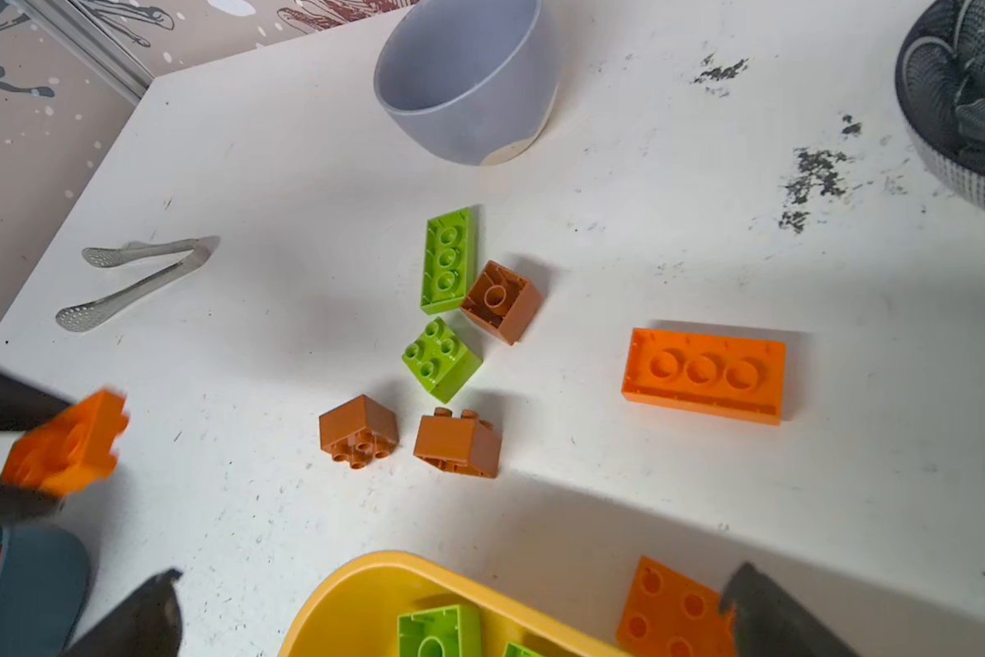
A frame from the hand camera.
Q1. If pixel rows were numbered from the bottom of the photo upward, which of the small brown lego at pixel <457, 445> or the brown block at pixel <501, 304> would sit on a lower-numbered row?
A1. the small brown lego

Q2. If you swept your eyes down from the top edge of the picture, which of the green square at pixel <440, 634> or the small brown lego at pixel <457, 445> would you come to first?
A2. the small brown lego

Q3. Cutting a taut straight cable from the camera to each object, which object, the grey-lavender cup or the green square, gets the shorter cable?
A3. the green square

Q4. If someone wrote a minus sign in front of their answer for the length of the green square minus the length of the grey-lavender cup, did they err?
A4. no

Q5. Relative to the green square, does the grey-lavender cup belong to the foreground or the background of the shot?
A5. the background

